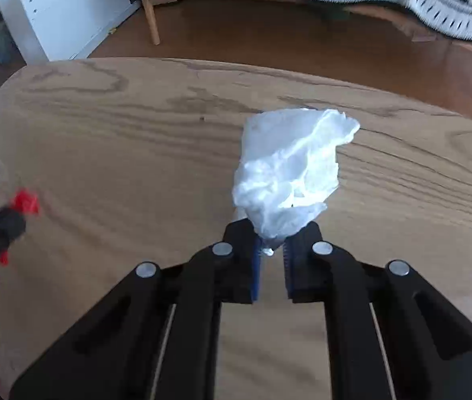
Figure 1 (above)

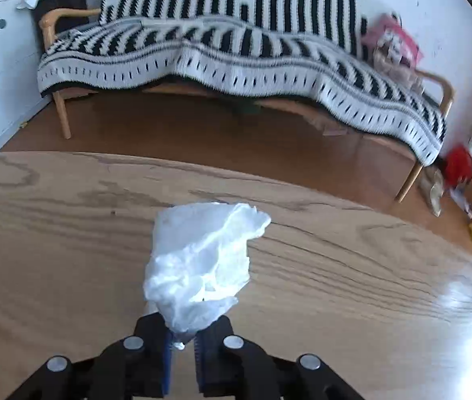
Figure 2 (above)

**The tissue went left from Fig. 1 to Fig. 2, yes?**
Yes.

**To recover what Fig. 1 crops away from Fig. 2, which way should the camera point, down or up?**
Up.

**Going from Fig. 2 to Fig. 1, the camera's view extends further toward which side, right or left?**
Left.

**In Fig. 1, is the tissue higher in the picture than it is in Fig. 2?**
Yes.

